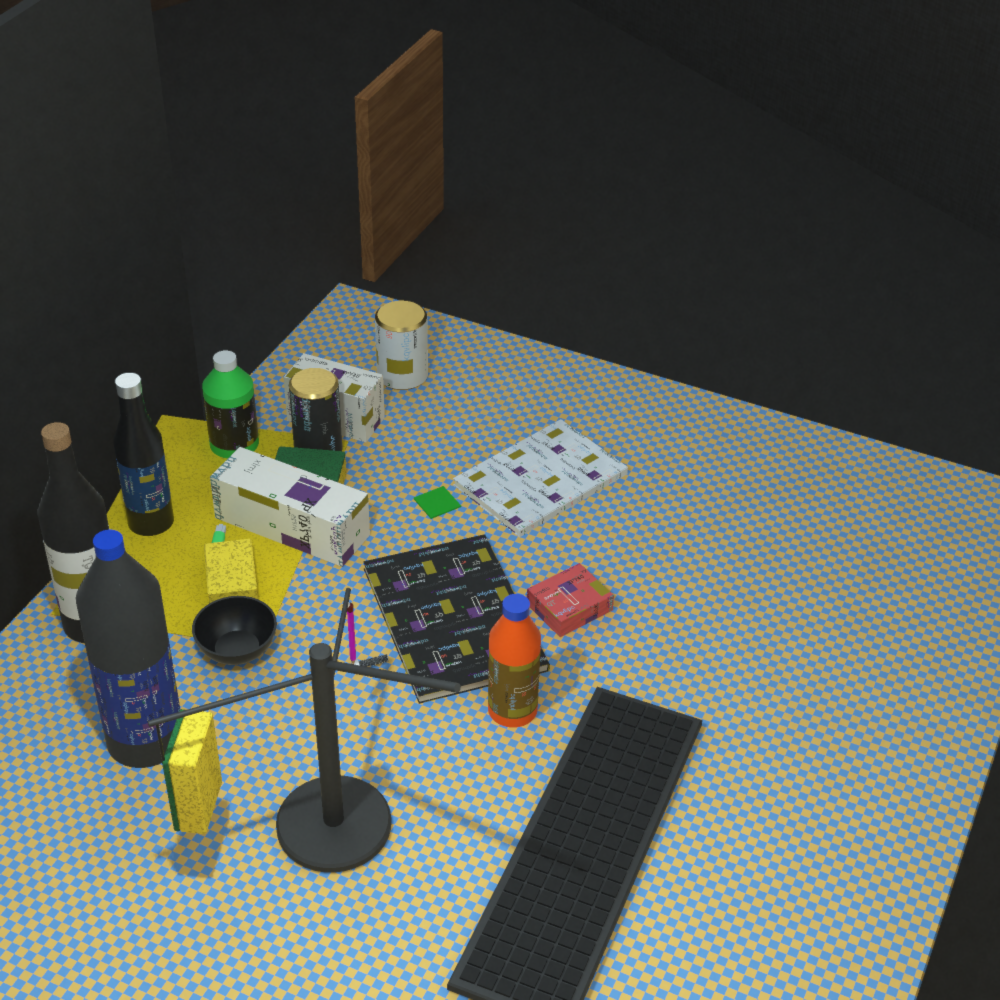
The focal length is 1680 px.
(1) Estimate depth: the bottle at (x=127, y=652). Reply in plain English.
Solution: Depth: 5.8 ft.
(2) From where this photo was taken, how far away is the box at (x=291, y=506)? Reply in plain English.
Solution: Maybe 6.9 ft.
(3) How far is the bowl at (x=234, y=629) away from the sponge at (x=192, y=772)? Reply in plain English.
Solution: Looks like 1.3 ft.
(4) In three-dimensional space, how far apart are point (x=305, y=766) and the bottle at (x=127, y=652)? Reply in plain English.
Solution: 0.8 ft
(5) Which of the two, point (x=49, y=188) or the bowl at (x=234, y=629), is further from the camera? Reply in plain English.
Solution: The farther one is point (x=49, y=188).
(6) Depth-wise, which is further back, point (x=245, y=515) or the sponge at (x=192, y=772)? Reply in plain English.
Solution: It would be point (x=245, y=515).
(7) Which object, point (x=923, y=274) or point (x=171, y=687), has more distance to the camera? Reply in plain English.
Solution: The farther one is point (x=923, y=274).
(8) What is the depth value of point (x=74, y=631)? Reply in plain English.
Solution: Roughly 6.6 ft.
